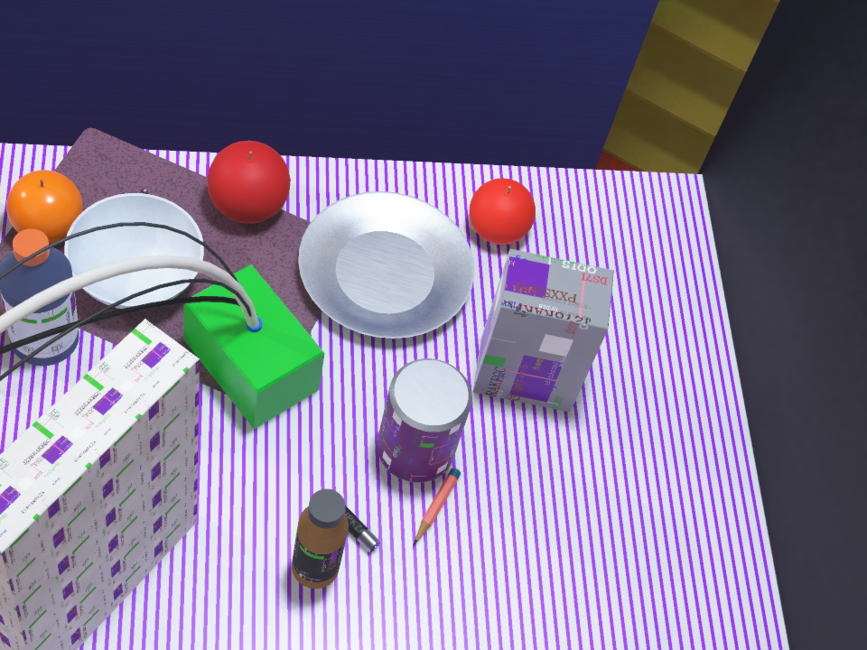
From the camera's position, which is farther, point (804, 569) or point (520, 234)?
point (520, 234)

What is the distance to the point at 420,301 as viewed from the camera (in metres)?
1.499

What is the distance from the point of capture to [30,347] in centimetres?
137.8

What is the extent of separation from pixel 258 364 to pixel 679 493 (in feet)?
1.373

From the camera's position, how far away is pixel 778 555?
55.05 inches

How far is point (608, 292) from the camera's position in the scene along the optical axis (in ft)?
4.432

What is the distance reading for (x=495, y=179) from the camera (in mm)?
1533

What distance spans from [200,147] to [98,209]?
0.614 m

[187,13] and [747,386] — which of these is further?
[187,13]

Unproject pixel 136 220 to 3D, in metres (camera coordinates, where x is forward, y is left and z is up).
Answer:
(1.484, 0.293, 0.103)

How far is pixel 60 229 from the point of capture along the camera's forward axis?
4.732 feet

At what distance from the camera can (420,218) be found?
1541 mm

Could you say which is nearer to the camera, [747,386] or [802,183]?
[802,183]

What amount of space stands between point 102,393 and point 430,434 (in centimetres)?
33.7

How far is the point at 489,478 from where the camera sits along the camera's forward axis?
1.411m

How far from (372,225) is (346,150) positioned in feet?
1.863

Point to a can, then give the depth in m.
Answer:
[424,420], 1.308 m

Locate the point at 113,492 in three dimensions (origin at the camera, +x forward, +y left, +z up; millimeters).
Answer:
(1115, 238, -124)
